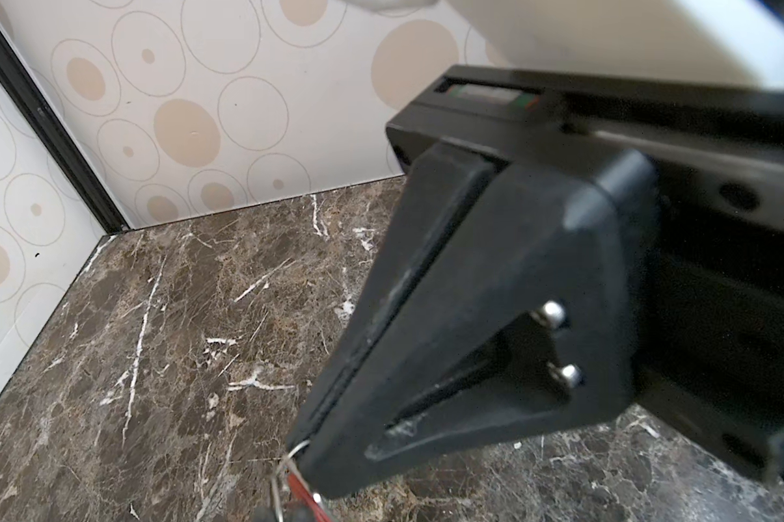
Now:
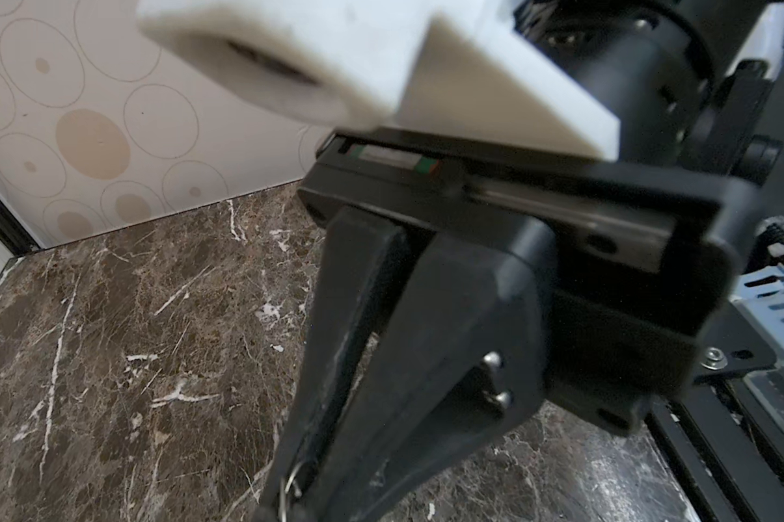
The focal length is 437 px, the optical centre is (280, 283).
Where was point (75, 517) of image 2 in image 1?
[153, 483]
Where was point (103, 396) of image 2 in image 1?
[182, 374]
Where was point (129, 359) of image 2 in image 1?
[209, 341]
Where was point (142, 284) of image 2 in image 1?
[224, 270]
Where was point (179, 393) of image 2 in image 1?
[255, 380]
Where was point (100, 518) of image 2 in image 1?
[175, 488]
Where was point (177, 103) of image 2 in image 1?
[270, 96]
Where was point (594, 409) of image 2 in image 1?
moved
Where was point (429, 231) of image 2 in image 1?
moved
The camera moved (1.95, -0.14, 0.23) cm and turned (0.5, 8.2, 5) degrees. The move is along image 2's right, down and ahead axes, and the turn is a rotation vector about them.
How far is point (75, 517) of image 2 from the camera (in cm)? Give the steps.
Match in image 1: (153, 483)
Lens distortion: small, but non-square pixels can throw off triangulation
Depth by eye ≈ 36.5 cm
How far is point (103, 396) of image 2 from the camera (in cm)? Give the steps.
Match in image 1: (182, 374)
Lens distortion: small
Without the rotation = (182, 374) rotated by (-0.5, -8.2, -5) degrees = (123, 393)
Disparity in x = 123 - 103 = 20 px
Pixels from centre = 123 - 280 = -157 px
Depth = (focal length · move right - pixels from centre · move ahead) / disparity = (437 · 1.95 - (-157) · 0.23) / 20 = (852.15 - (-36.11)) / 20 = 888.26 / 20 = 44.4 cm
